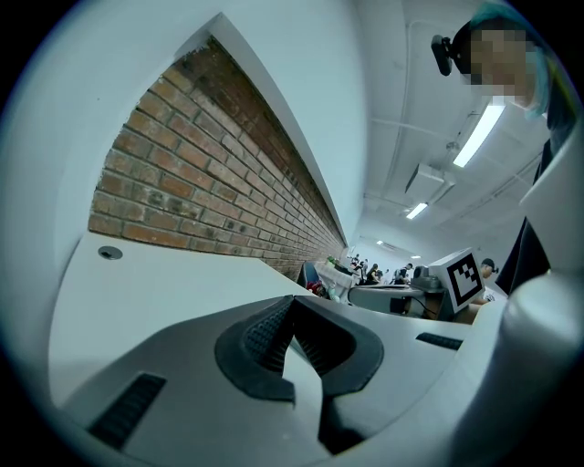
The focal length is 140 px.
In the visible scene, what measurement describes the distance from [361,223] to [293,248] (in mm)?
4191

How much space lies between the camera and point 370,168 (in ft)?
9.439

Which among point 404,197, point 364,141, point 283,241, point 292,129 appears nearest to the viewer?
point 292,129

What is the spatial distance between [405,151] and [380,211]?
2.662 meters

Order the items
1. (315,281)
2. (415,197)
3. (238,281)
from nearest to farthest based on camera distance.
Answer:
(238,281)
(315,281)
(415,197)

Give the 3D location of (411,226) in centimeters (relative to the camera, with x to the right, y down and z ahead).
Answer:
(396.8, -11.3, 376.6)

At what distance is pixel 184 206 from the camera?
16.05 inches

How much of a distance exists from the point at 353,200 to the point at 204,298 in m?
2.520

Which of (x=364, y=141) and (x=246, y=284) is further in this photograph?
(x=364, y=141)

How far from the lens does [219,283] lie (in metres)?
0.380

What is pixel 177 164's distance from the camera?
13.34 inches

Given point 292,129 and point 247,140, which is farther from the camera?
point 292,129

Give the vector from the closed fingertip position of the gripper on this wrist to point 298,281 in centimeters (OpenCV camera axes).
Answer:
(4.4, 39.3, 104.4)

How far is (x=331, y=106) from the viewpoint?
2.180 feet

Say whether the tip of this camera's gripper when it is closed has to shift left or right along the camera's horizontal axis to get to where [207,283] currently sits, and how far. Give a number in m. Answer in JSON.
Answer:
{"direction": "left", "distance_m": 0.252}

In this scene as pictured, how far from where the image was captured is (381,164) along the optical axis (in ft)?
8.517

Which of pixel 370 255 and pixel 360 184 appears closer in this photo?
pixel 360 184

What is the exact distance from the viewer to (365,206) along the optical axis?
15.031 ft

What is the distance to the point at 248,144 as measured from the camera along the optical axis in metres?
0.529

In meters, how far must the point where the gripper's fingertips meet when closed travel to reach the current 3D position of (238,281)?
0.417

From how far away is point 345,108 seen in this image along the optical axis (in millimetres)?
828

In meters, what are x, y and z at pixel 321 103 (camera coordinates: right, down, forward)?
(0.154, -0.679, 0.578)

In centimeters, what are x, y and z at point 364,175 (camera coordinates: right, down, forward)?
(150.6, -114.8, 260.4)

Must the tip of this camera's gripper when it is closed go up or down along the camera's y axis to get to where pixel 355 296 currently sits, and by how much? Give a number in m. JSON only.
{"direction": "down", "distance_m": 0.047}

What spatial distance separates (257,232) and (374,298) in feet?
2.308

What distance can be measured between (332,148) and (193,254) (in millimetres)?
1041

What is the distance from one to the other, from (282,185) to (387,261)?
5095 mm
